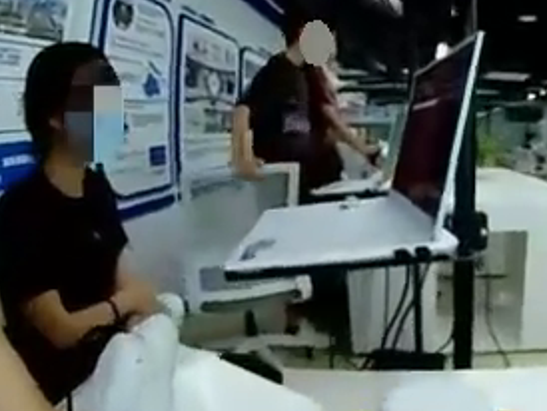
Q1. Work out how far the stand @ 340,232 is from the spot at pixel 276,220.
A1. Approximately 0.15 m.

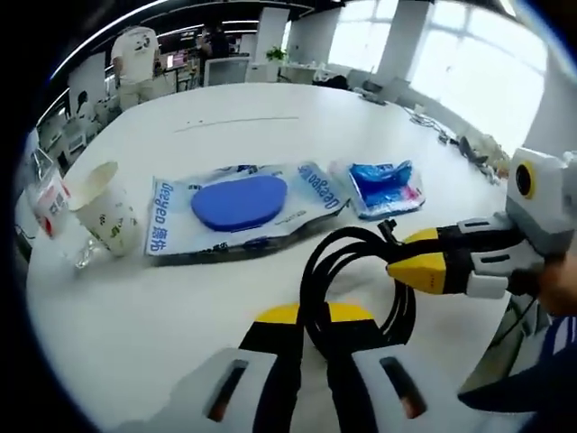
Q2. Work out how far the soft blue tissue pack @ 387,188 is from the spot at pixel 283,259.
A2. Approximately 0.18 m.

